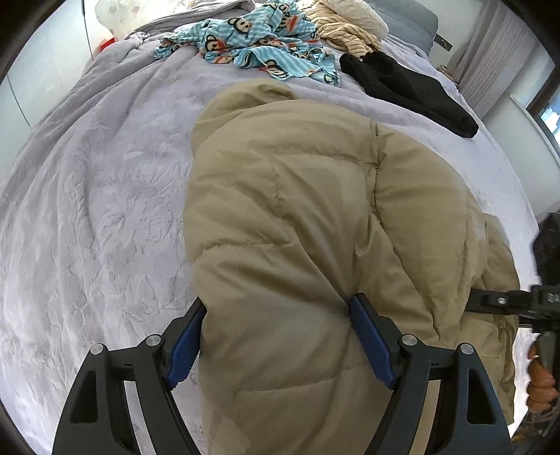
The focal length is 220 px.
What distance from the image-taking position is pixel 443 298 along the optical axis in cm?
11.0

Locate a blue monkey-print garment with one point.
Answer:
(251, 42)

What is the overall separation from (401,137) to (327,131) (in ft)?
0.23

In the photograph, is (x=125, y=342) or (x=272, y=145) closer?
(x=272, y=145)

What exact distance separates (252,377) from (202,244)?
0.07m

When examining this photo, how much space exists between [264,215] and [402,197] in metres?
0.10

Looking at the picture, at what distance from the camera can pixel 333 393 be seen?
0.10m

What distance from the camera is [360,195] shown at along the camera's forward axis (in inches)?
5.23

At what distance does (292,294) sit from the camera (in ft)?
0.34

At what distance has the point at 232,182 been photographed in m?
0.11

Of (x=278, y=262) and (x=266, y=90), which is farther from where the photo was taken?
(x=266, y=90)

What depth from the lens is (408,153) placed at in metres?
0.14

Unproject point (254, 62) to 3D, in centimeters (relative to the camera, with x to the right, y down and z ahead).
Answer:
(-5.4, -35.7, 32.6)

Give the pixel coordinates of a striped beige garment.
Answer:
(345, 28)

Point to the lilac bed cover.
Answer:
(90,223)

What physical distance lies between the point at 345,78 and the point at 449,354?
0.58m

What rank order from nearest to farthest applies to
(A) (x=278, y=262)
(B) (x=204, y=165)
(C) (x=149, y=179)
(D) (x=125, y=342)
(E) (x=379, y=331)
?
(E) (x=379, y=331), (A) (x=278, y=262), (B) (x=204, y=165), (D) (x=125, y=342), (C) (x=149, y=179)

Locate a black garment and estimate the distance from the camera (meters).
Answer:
(409, 87), 0.383 meters

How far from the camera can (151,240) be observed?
0.609ft

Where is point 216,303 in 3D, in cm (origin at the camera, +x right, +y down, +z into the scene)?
(-3.0, 3.0, 9.5)

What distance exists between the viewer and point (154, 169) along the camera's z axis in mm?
222

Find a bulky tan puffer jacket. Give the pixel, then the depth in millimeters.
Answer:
(315, 216), 112 millimeters
